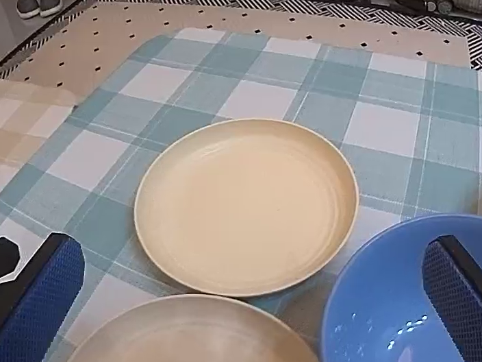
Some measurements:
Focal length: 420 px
what is distance of the large cream plate at (246, 206) to the camera
Answer:
Approx. 425 millimetres
From this photo, how wide is the large cream plate at (246, 206)?
Answer:
Approx. 221 millimetres
Could you estimate how far the blue-and-white check cloth is from the camera?
Answer:
Approx. 479 millimetres
